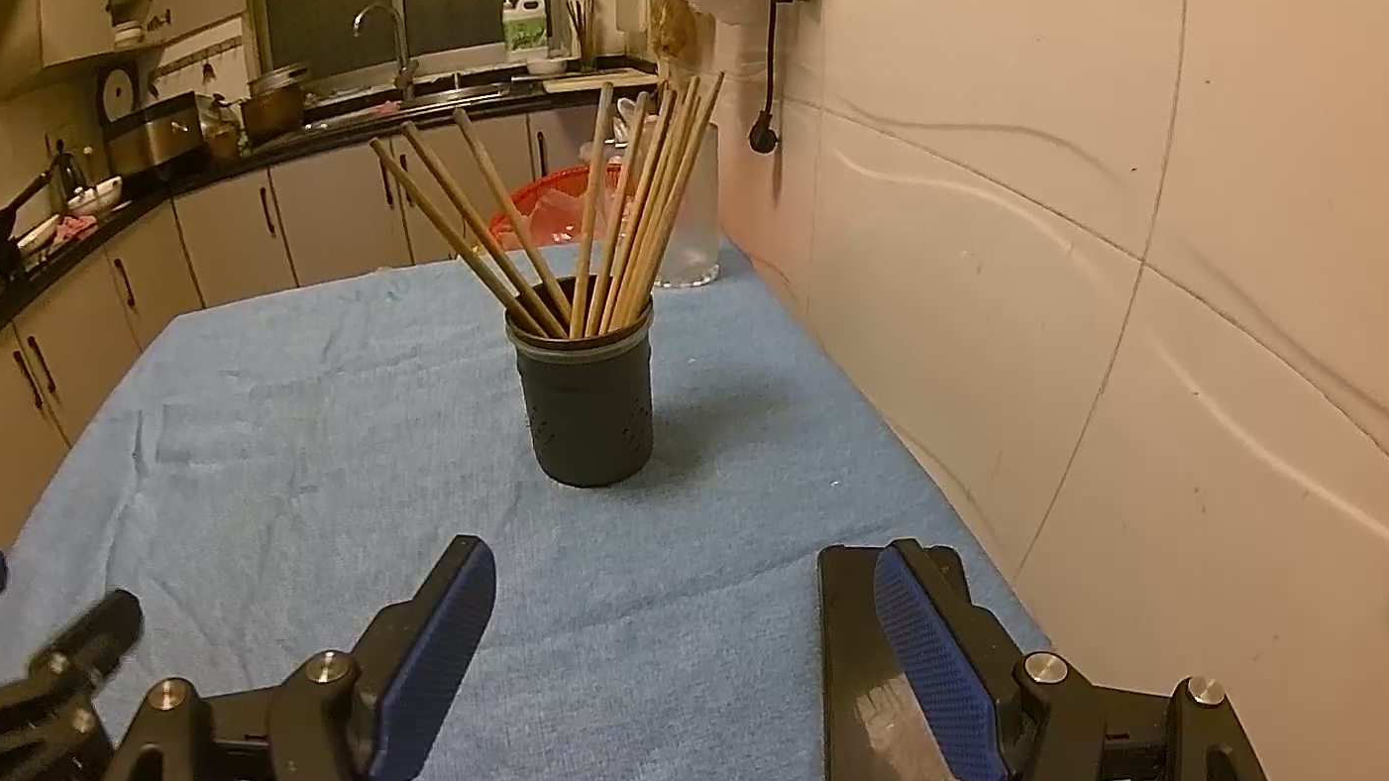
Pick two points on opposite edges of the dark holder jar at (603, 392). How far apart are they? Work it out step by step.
Actual size ~ 7.1 cm
Opposite edges: (526, 404), (652, 385)
Size in the image = sqrt((652 - 526)**2 + (404 - 385)**2) = 127 px
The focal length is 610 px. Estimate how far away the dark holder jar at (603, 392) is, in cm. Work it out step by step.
Distance from the camera = focal length * actual size / size in the image = 610 * 7.1 / 127 = 34.1 cm
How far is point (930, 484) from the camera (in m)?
0.341
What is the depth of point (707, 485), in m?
0.350
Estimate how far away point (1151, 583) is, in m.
0.265
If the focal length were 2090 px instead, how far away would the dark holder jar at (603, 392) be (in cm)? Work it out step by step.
Distance from the camera = focal length * actual size / size in the image = 2090 * 7.1 / 127 = 116.8 cm
